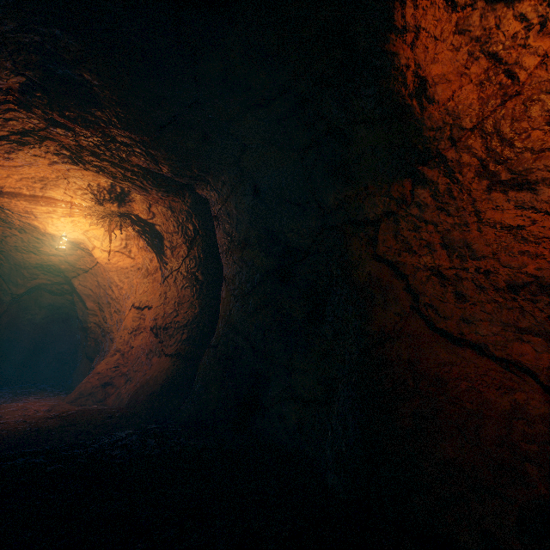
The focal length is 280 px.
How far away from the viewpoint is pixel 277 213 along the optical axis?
5023 millimetres

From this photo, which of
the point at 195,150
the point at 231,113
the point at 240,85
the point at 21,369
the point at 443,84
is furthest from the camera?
the point at 21,369

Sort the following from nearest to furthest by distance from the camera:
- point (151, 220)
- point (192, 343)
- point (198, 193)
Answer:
point (192, 343), point (198, 193), point (151, 220)

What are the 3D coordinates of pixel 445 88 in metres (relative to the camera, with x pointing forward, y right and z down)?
(2.83, 1.75, -1.91)

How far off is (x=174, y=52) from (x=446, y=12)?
3.12 meters

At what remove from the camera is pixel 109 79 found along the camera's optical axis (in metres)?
3.66

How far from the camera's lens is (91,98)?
3.95 metres

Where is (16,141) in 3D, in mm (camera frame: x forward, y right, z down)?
(4766, -4475, -2316)

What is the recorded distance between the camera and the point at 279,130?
446cm

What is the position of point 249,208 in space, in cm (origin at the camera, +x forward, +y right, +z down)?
(525, -48, -127)

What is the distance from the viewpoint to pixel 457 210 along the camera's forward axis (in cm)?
304

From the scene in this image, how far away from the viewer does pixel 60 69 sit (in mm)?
3584

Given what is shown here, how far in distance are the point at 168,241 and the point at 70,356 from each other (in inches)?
301

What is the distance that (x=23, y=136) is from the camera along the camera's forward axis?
4.66 meters

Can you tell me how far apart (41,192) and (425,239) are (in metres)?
8.55

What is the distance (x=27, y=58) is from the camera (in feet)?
11.3

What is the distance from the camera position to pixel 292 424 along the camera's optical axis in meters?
3.51

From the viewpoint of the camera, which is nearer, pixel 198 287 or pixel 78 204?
pixel 198 287

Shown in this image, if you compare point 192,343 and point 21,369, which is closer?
point 192,343

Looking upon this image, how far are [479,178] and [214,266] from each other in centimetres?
501

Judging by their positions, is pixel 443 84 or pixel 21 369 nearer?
pixel 443 84

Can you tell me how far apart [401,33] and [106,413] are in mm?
6592

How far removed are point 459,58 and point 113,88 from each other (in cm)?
420
